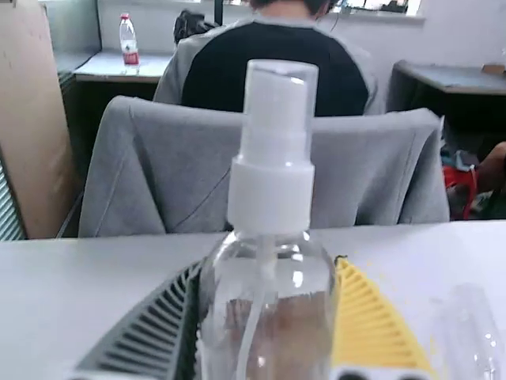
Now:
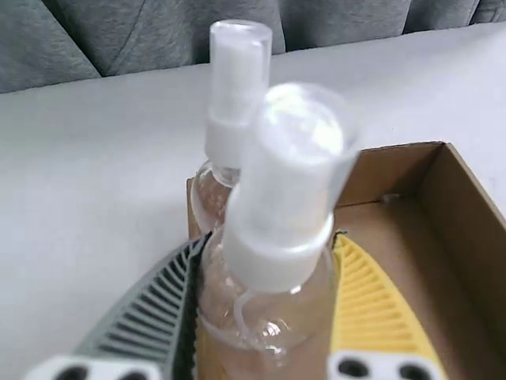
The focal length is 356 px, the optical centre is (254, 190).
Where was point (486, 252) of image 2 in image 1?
hidden
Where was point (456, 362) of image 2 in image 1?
out of view
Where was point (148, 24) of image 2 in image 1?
[204, 209]
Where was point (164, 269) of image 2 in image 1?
on the gripper
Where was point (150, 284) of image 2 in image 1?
on the gripper
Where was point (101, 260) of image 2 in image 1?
hidden
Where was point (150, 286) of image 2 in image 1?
on the gripper
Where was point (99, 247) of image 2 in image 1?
hidden
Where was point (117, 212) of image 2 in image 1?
hidden
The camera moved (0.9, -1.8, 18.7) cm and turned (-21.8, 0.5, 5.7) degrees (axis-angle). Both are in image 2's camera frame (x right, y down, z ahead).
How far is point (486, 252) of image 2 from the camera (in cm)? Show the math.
Same point in image 1: hidden, so can't triangulate
Estimated depth ≈ 18.8 cm
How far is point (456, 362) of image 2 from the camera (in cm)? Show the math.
Same point in image 1: out of view, so can't triangulate
Estimated depth ≈ 18.7 cm
